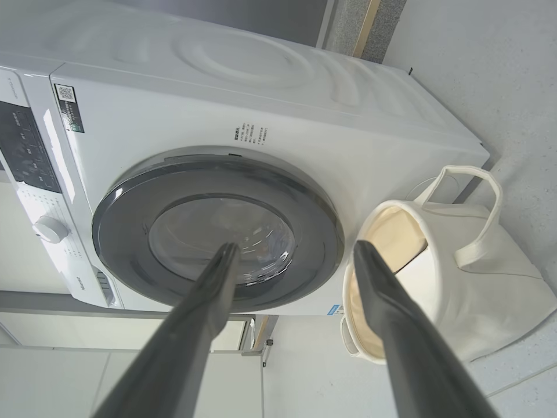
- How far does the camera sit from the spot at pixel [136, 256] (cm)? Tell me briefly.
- 58.9 cm.
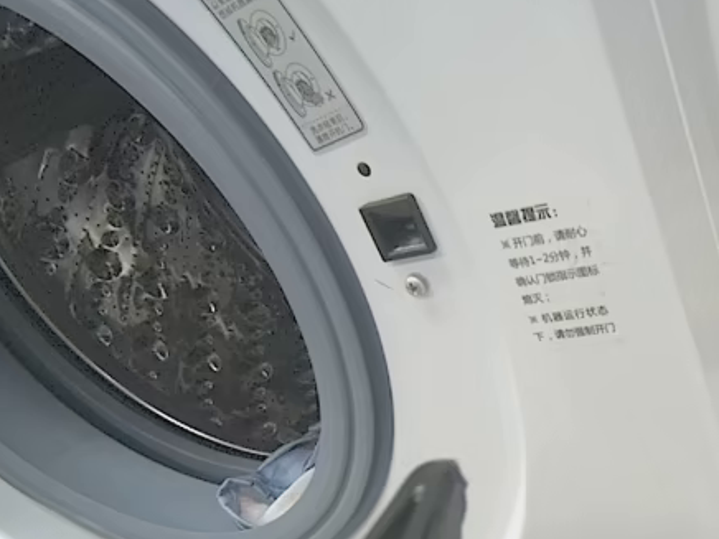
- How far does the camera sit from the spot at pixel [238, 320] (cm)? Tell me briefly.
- 77.5 cm.
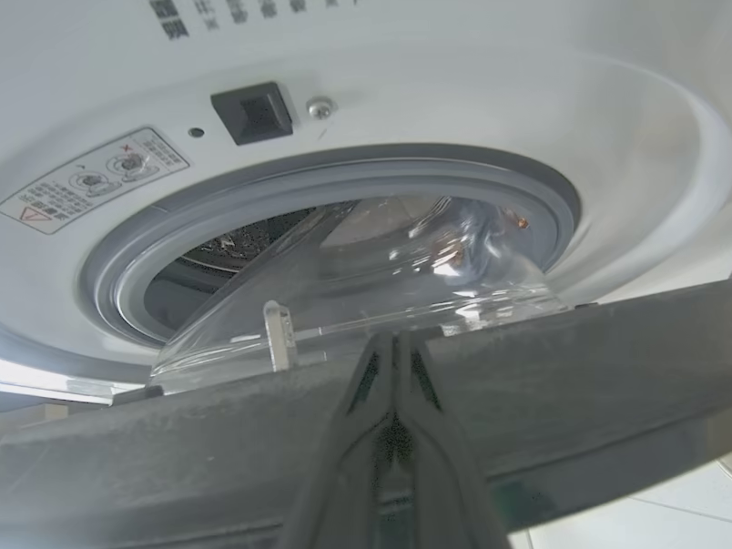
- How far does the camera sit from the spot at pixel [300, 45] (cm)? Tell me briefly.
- 9.7 cm.
